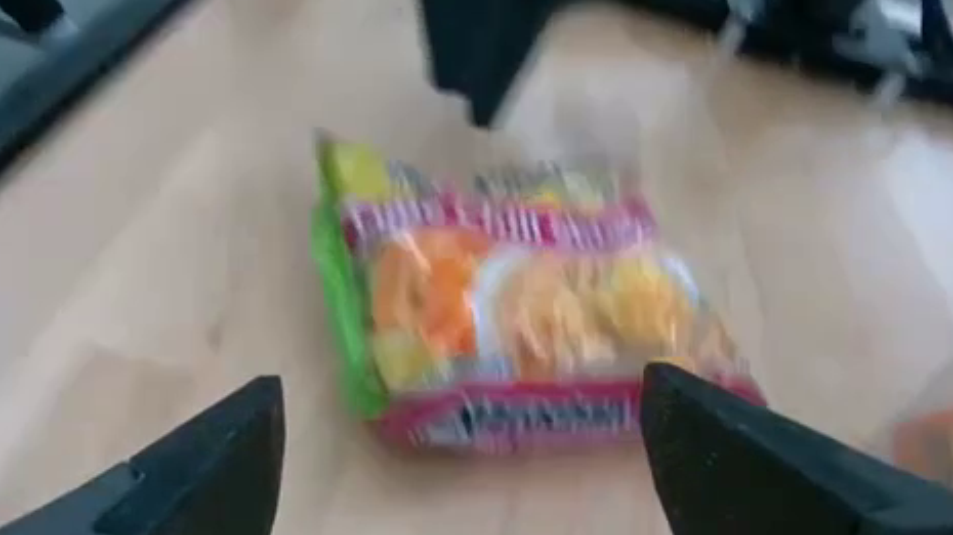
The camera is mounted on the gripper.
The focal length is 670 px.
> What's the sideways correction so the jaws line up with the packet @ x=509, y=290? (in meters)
Right: 0.024 meters
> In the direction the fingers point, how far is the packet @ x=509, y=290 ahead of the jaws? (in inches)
Around 3.3 inches
